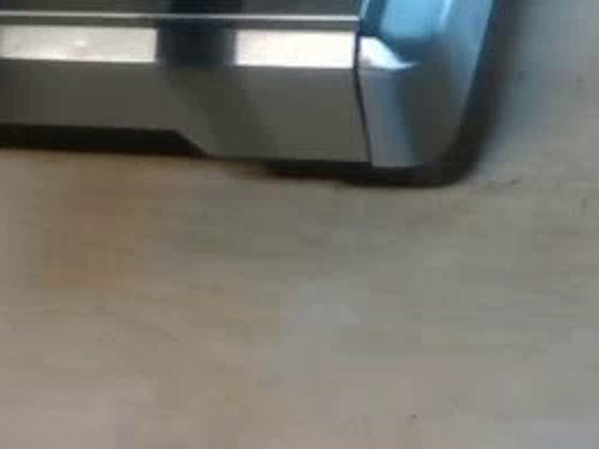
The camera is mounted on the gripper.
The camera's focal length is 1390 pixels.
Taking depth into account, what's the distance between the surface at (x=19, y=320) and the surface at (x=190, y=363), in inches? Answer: Estimated: 2.5 in.
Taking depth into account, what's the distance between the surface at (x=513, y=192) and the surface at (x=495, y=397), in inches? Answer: Estimated: 2.9 in.
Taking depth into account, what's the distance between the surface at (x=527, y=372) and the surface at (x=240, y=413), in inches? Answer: Estimated: 3.4 in.
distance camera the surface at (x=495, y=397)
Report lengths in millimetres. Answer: Depth: 391 mm.
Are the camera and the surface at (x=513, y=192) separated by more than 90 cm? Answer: No
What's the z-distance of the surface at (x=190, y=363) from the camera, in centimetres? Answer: Estimated at 43.0 cm.
